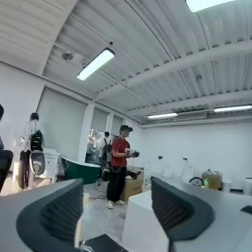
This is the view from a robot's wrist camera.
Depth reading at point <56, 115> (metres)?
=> Approx. 2.99 m
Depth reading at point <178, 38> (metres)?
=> Approx. 1.45 m
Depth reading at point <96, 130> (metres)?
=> Approx. 4.01 m
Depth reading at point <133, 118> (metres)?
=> Approx. 5.26 m
